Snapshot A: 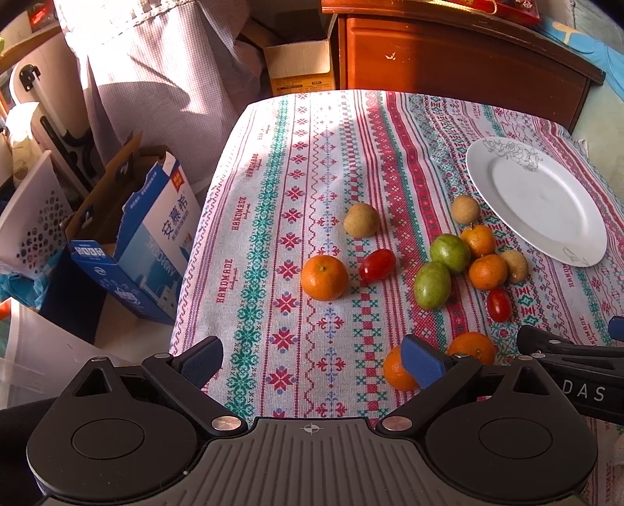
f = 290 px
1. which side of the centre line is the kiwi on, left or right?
right
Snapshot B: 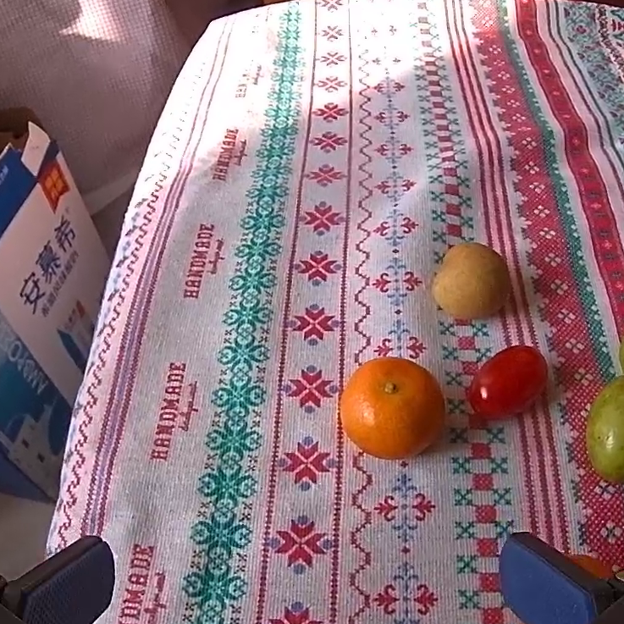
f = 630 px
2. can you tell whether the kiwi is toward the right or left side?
right
